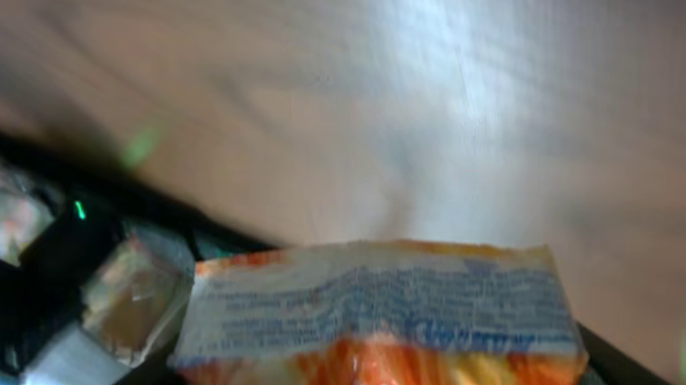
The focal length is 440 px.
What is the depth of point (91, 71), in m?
0.276
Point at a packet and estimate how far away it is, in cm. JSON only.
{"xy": [420, 350], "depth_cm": 6.5}
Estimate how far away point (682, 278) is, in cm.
21.1
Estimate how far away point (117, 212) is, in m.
0.390
